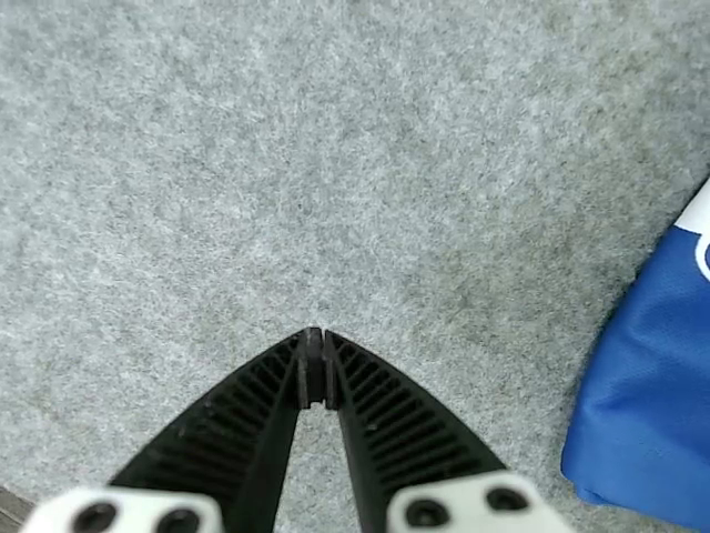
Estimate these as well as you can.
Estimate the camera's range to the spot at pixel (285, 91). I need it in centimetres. 17.6
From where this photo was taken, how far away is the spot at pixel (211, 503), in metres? 0.073
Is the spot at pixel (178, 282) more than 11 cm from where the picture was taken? Yep
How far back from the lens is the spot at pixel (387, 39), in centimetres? 17.1
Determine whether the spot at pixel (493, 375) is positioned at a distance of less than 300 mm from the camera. Yep
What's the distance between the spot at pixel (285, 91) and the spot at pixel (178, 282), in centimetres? 8.3
